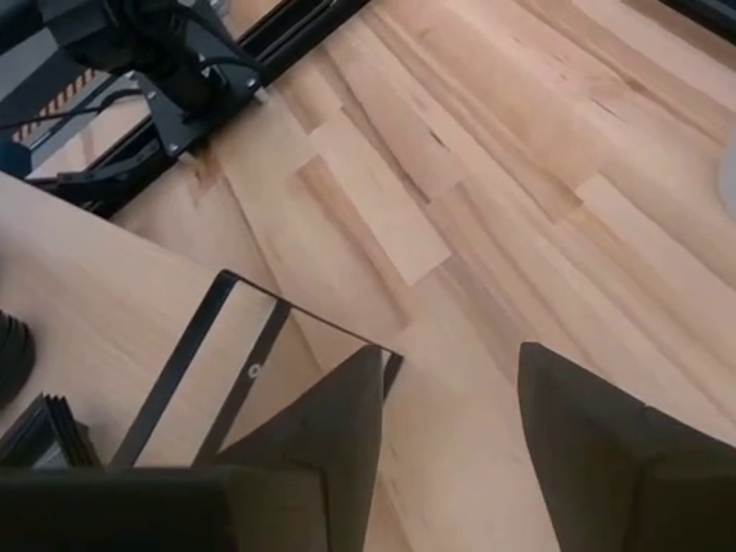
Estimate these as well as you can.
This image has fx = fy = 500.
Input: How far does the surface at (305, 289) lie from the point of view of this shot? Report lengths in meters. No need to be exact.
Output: 0.43 m
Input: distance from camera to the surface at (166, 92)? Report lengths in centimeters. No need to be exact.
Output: 53 cm
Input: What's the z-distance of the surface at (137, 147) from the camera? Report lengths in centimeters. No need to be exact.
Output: 60 cm
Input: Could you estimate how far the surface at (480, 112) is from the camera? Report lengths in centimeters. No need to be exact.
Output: 41 cm
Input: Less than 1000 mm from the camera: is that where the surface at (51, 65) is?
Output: No
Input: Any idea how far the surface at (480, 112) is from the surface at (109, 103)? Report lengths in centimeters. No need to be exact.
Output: 52 cm
